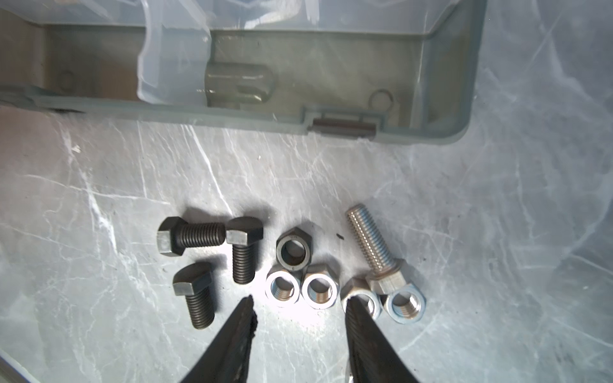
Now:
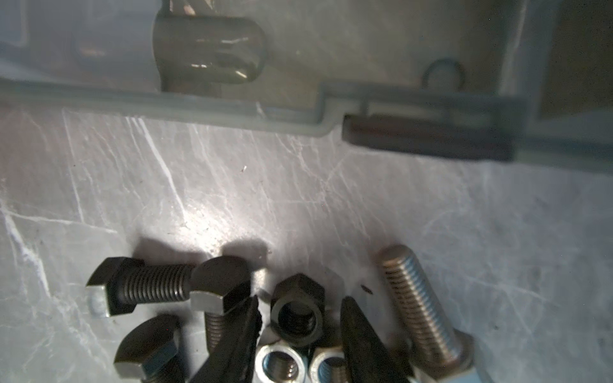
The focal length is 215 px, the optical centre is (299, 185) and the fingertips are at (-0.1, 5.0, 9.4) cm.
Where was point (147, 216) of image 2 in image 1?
[192, 192]
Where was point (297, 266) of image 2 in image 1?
[294, 223]
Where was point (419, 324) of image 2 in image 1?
[369, 249]
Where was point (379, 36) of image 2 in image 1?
[342, 76]
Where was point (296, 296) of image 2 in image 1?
[292, 237]
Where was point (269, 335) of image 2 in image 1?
[274, 267]
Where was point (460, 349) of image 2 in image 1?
[394, 264]
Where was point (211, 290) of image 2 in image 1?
[240, 230]
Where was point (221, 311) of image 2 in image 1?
[245, 242]
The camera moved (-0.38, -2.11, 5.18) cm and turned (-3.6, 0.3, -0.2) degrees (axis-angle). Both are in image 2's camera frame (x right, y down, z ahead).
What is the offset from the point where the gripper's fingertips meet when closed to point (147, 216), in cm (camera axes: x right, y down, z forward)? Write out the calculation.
Same point in image 1: (192, 192)
Lens distortion: small
With the camera's turn undone = (192, 192) rotated by (3.6, -0.3, 0.2) degrees = (191, 178)
Shift in x = 191 - 147 = 44 px
Pixels from centre = 191 - 299 = -108 px
Depth = (focal length * move right - pixels from centre * move ahead) / shift = (215 * (-0.38) - (-108) * 5.18) / 44 = (-81.7 - (-559.44)) / 44 = 477.74 / 44 = 10.9 cm
Right of the camera = (x - centre x) * depth / focal length = (147 - 299) * 10.9 / 215 = -7.7 cm
Down from the camera = (y - centre y) * depth / focal length = (216 - 185) * 10.9 / 215 = 1.6 cm
From the fingertips = (right, down, depth) - fingertips = (-7.7, 1.6, 10.9) - (-0.1, 5.0, 9.4) = (-7.6, -3.4, 1.5) cm
Would closing now pinch that exact spot? no
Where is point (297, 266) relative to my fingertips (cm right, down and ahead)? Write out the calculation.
Same point in image 1: (294, 223)
Lens distortion: small
With the camera's turn undone = (294, 223) rotated by (3.6, -0.3, 0.2) degrees = (293, 209)
Shift in y = 209 - 266 = -57 px
Pixels from centre = 209 - 185 = 24 px
Depth = (focal length * move down - pixels from centre * move ahead) / shift = (215 * (-2.11) - 24 * 5.18) / (-57) = (-453.65 - 124.32) / (-57) = -577.97 / (-57) = 10.1 cm
Right of the camera ~ -0.1 cm
Down from the camera ~ 3.6 cm
From the fingertips = (right, down, depth) - fingertips = (-0.1, 3.6, 10.1) - (-0.1, 5.0, 9.4) = (0.0, -1.4, 0.7) cm
Would closing now pinch that exact spot? maybe
